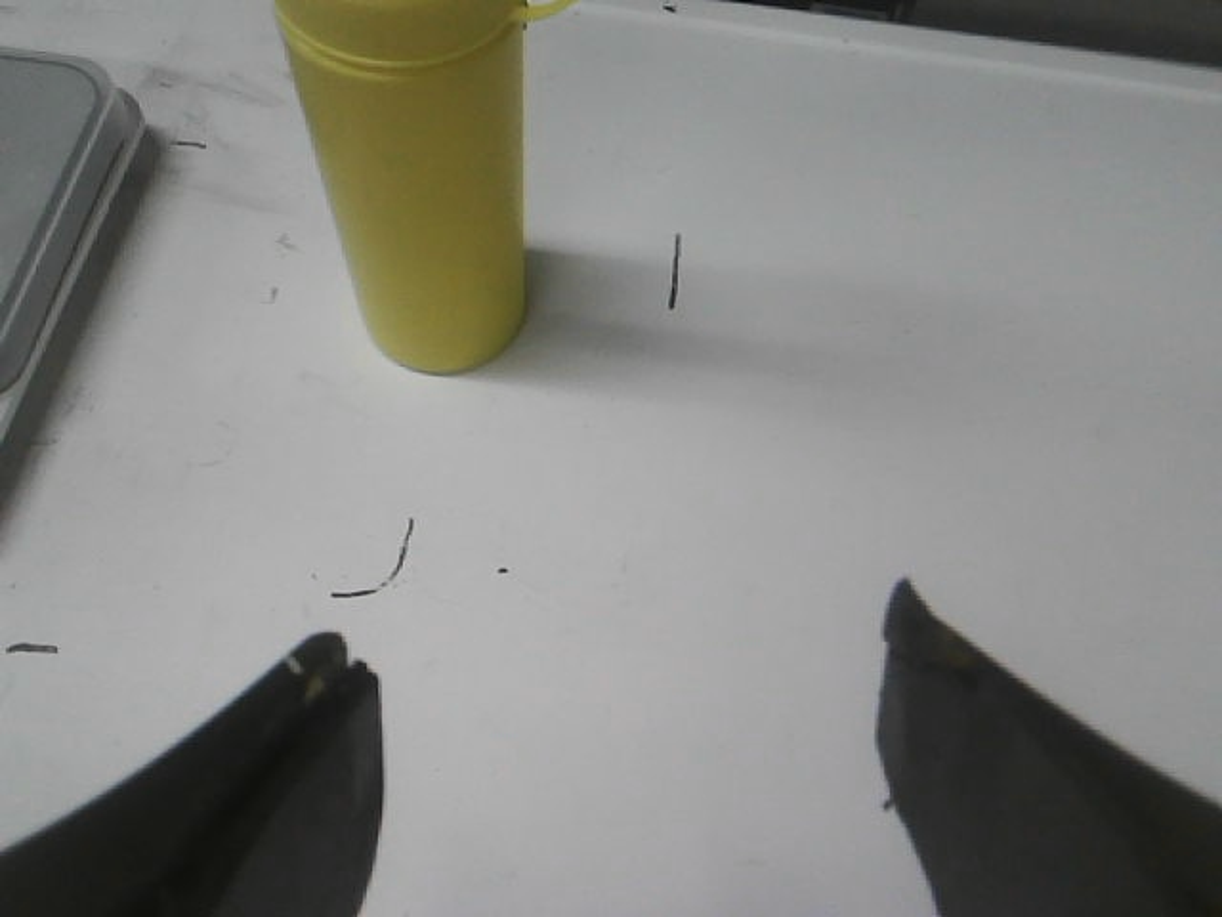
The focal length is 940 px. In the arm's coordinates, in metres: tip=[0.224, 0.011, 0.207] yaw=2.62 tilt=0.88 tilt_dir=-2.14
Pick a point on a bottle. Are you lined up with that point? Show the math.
Bottle: pixel (409, 190)
Going straight down, the gripper lands at: (594, 865)
Gap right in the image ~ -0.053 m
Gap up in the image ~ 0.163 m
Image right, in the arm's axes = (cos(yaw), sin(yaw)) = (cos(2.62), sin(2.62)) = (-0.867, 0.498)
Image up, in the arm's axes = (-sin(yaw), cos(yaw)) = (-0.498, -0.867)
Move = gap right * image right + gap up * image up = -0.053 * (-0.867, 0.498) + 0.163 * (-0.498, -0.867) = (-0.035, -0.168) m
Target = tip + move = (0.224, 0.011) + (-0.035, -0.168) = (0.189, -0.157) m
Distance to move = sqrt((-0.035)**2 + (-0.168)**2) = 0.172 m
Lined up (within 0.02 m)? 0.172 >= 0.02, so no
